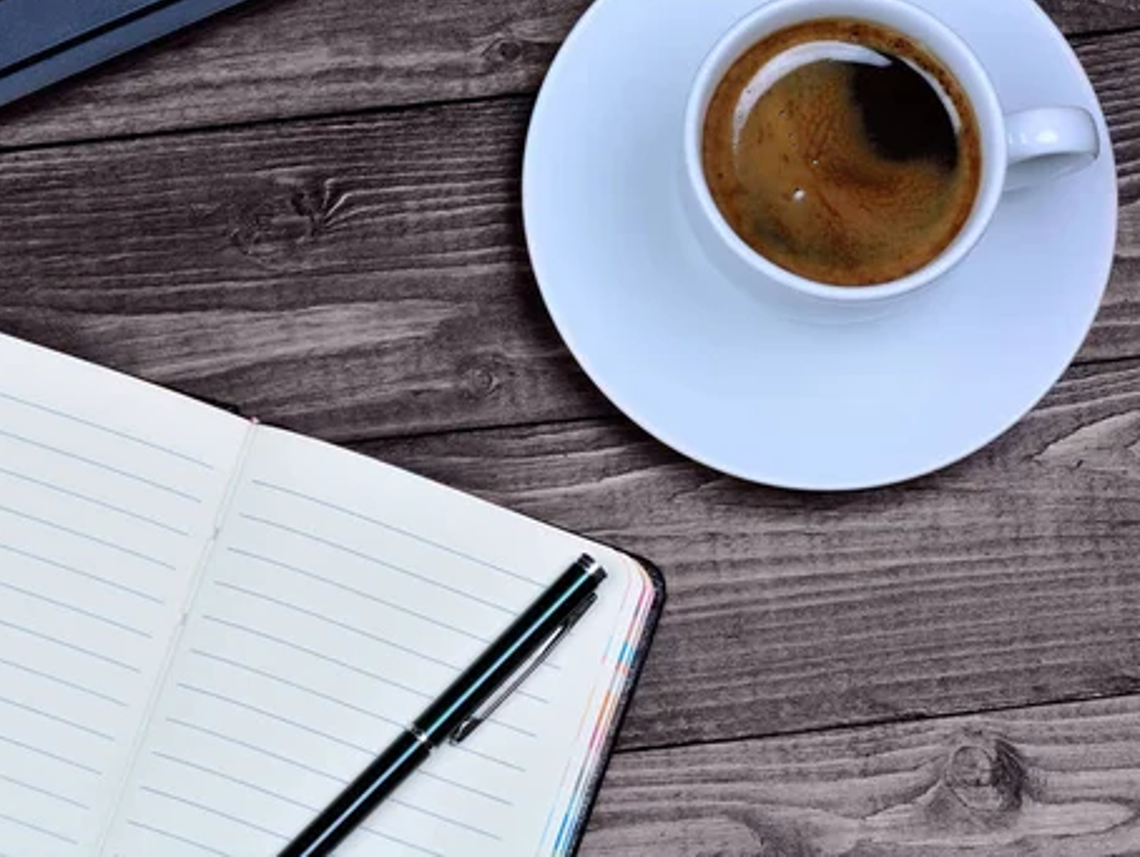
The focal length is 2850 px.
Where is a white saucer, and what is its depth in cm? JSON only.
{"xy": [744, 343], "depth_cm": 59.0}
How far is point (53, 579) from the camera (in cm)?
59.3
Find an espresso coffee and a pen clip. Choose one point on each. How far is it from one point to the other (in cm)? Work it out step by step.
Espresso coffee: pixel (842, 152), depth ≈ 57.8 cm
Pen clip: pixel (521, 674), depth ≈ 59.0 cm
Gap across the image ≈ 12.5 cm
Depth gap = 59.0 - 57.8 = 1.2 cm
Distance = sqrt(gap across the image^2 + depth gap^2) = sqrt(12.5^2 + 1.2^2) = 12.6 cm
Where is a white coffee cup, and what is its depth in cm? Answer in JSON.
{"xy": [998, 129], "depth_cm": 56.0}
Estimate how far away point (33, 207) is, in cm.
61.3
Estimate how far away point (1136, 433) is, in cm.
61.4
